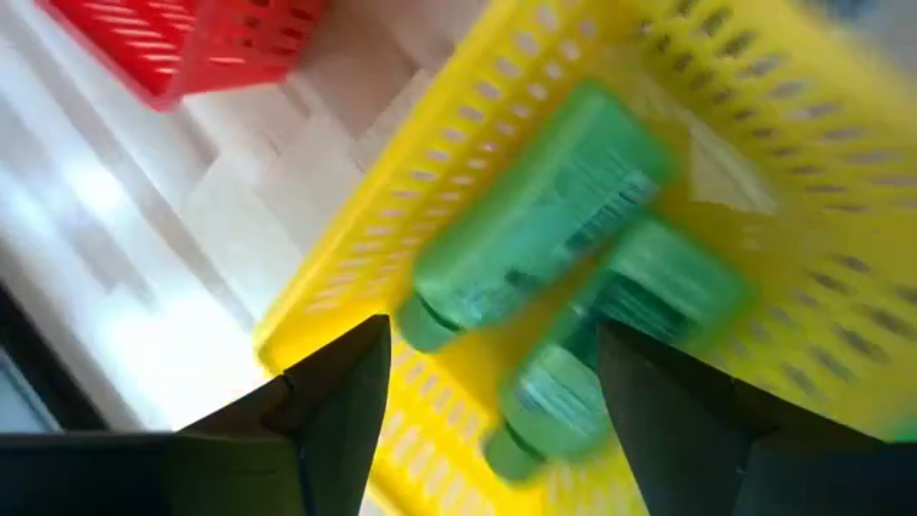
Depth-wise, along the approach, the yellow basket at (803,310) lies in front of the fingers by 20 mm.
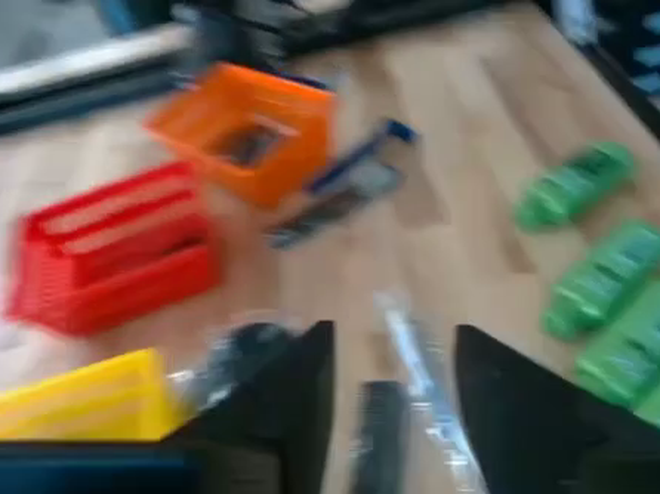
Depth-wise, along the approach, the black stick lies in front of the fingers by 146 mm.
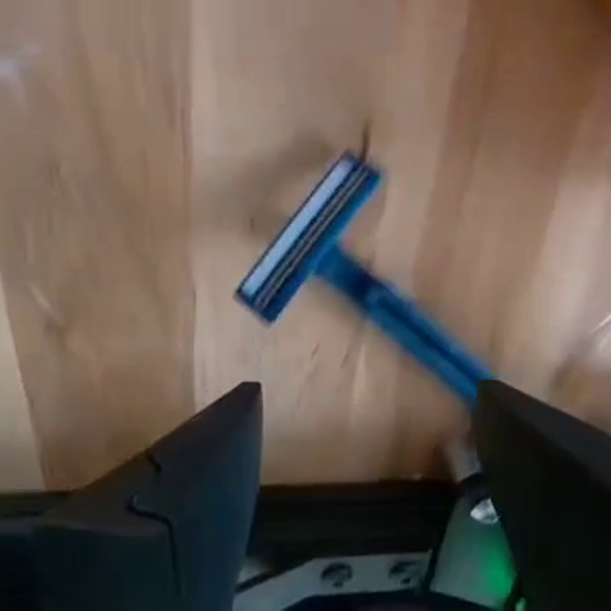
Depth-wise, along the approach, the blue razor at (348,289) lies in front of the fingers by 33 mm.
